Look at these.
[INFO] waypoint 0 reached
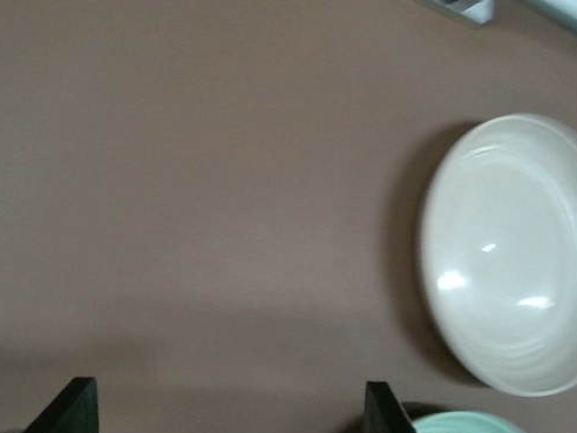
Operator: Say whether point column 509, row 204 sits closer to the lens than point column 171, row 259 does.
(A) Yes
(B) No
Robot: (B)
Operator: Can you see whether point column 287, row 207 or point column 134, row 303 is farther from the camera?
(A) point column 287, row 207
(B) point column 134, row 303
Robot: (A)
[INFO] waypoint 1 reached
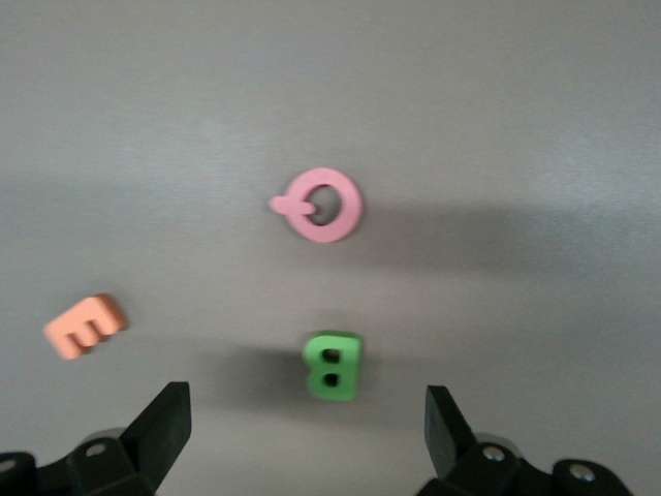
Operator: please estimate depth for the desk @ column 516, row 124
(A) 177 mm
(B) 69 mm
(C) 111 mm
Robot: (A)
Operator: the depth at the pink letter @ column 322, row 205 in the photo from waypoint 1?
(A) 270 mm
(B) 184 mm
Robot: (B)
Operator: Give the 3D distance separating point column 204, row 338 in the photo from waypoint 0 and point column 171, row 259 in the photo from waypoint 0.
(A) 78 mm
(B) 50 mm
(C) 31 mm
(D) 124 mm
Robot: (B)
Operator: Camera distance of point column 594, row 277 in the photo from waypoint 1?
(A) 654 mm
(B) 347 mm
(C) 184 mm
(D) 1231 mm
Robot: (C)
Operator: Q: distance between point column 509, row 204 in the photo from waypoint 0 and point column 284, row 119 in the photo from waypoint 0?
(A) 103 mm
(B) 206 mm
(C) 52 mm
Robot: (B)
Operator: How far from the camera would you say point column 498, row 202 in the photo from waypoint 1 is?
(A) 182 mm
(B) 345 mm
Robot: (A)
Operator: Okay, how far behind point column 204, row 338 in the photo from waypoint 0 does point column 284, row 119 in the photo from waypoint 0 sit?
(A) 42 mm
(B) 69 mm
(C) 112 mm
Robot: (A)
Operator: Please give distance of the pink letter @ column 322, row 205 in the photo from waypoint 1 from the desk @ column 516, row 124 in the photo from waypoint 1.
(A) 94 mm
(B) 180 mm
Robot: (A)
